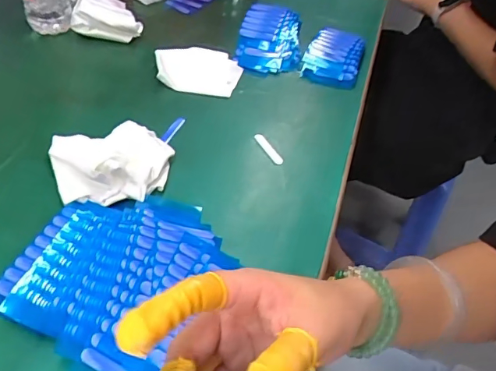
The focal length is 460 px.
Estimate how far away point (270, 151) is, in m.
0.503
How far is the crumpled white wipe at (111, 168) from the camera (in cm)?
44.4
